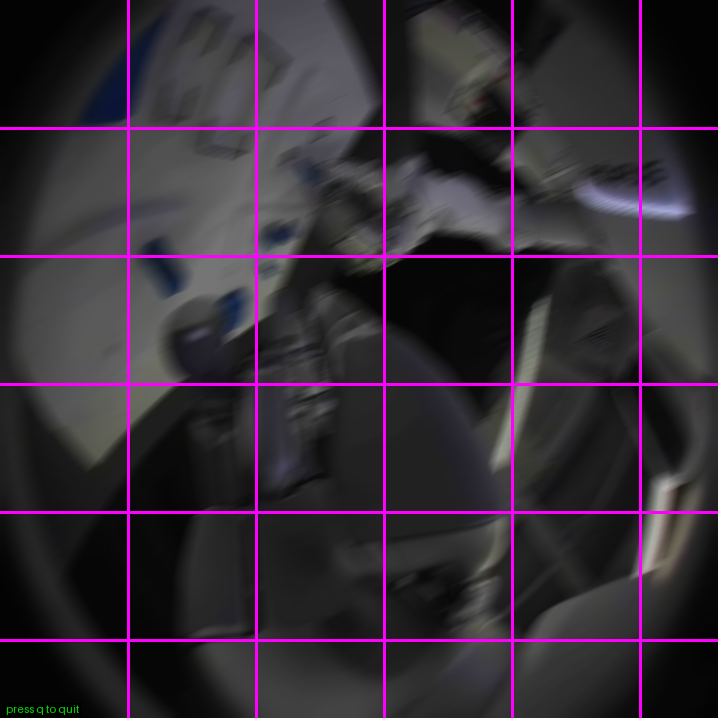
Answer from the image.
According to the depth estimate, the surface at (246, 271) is 255 millimeters from the camera.
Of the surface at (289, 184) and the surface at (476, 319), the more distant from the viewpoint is the surface at (476, 319).
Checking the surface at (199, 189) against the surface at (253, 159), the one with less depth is the surface at (199, 189).
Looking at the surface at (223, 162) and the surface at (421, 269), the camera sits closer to the surface at (223, 162).
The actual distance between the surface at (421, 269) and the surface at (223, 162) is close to 1068 millimeters.
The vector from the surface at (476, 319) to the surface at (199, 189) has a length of 1401 millimeters.
